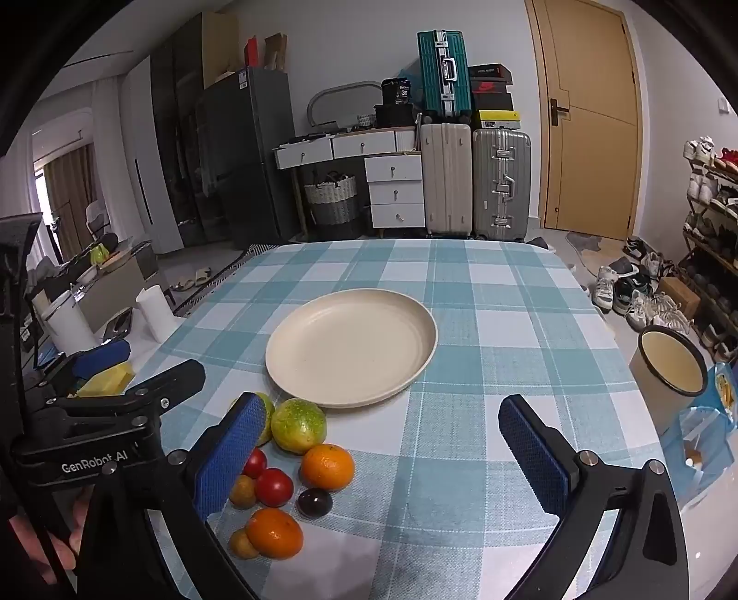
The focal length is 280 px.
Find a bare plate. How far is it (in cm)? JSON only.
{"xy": [351, 346], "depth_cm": 38.3}
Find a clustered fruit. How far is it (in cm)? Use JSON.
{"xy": [327, 467], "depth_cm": 21.3}
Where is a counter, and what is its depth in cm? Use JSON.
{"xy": [508, 296], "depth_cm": 44.5}
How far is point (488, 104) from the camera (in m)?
1.54
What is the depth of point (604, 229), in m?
2.15
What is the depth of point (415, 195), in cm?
197.6
